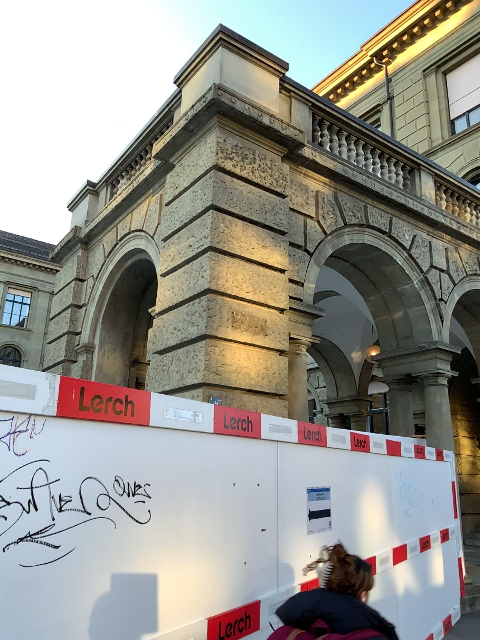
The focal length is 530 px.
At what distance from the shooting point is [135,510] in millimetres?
2197

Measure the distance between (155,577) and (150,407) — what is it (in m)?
0.71

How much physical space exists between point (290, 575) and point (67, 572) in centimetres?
180

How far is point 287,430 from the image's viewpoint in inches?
137

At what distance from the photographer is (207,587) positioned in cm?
257

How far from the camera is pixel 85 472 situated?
2025 millimetres

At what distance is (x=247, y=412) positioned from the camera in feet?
10.2

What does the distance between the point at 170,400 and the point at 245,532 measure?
986 millimetres

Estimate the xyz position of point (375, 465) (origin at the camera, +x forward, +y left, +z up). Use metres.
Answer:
(4.81, -1.23, -1.37)

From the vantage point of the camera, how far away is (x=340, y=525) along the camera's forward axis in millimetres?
4137

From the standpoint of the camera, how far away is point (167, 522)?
238 cm

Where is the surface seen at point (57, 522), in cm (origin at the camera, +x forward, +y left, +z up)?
(188, 64, -74)

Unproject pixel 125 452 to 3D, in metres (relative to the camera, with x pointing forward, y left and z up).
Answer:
(2.22, 0.47, -0.58)

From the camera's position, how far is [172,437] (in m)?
2.49

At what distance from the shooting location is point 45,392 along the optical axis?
188cm
